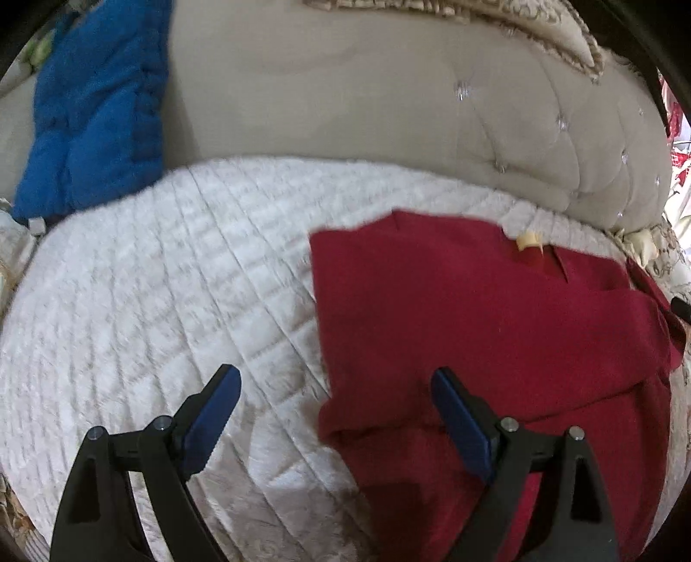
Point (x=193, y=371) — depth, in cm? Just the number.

15.2

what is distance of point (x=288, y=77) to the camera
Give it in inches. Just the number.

10.6

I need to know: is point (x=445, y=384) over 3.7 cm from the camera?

Yes.

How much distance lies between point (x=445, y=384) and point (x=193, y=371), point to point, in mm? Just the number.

150

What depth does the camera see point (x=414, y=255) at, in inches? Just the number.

6.0

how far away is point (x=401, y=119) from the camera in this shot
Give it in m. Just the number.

0.283

